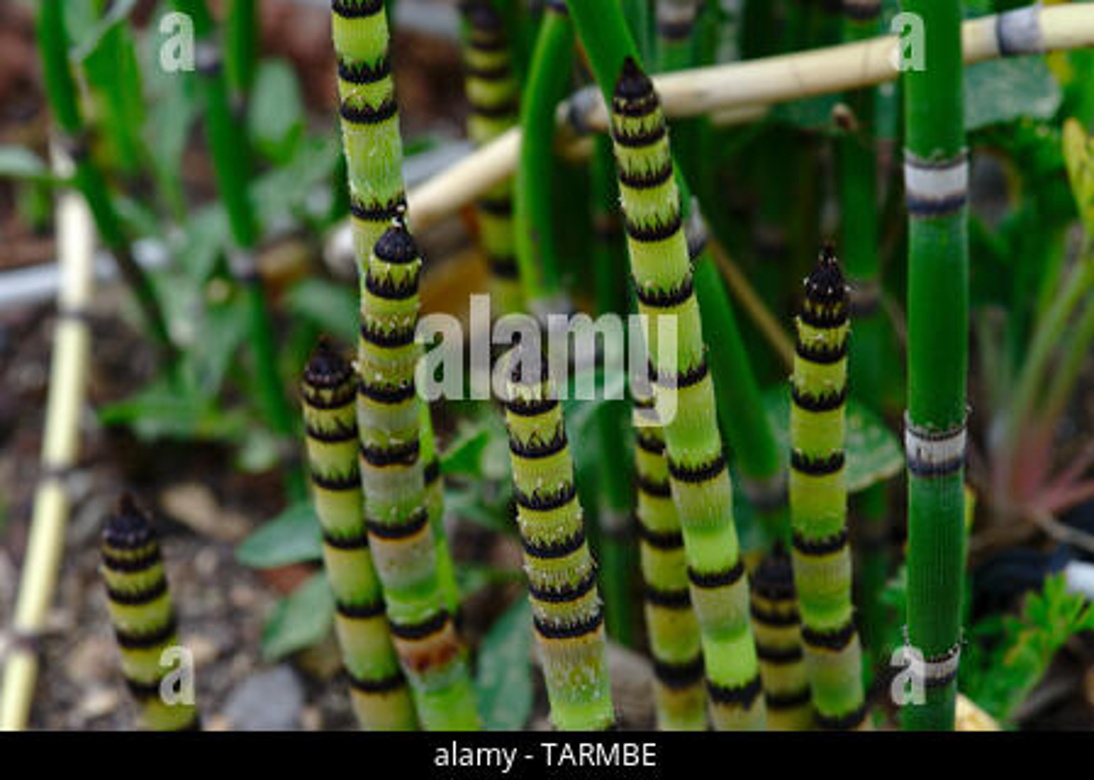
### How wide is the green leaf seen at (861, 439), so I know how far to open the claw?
1.7 centimeters.

